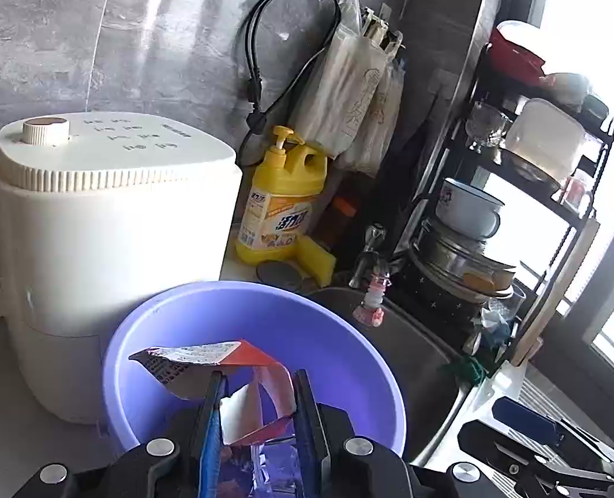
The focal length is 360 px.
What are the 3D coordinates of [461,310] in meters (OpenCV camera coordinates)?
(0.299, 0.109, 0.627)

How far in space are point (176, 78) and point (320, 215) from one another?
1.366 feet

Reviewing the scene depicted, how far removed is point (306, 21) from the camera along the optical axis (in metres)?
0.497

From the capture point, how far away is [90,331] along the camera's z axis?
21.1 cm

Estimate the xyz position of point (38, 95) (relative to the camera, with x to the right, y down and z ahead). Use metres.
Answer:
(-0.278, -0.181, 0.278)

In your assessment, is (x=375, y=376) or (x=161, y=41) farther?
(x=161, y=41)

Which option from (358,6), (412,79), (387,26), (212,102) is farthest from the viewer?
(412,79)

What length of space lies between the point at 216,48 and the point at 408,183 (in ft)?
1.479

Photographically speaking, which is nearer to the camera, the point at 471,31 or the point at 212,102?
the point at 212,102

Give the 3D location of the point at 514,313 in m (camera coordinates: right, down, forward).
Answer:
(0.456, 0.124, 0.670)

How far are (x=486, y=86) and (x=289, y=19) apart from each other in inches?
15.44

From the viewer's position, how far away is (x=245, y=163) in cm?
55.6

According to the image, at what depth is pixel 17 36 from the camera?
222 mm

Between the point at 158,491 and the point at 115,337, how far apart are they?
0.157 m

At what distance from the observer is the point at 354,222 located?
73.2 centimetres

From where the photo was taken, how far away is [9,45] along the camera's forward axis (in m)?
0.220

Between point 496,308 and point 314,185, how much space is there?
0.462 meters

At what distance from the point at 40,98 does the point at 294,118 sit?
38.4cm

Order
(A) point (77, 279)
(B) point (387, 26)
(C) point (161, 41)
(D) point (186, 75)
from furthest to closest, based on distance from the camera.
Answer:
1. (B) point (387, 26)
2. (D) point (186, 75)
3. (C) point (161, 41)
4. (A) point (77, 279)

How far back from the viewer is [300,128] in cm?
55.4

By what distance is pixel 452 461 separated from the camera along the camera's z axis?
1.250ft

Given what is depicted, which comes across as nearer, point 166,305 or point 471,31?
point 166,305

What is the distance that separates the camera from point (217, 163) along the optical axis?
0.247m
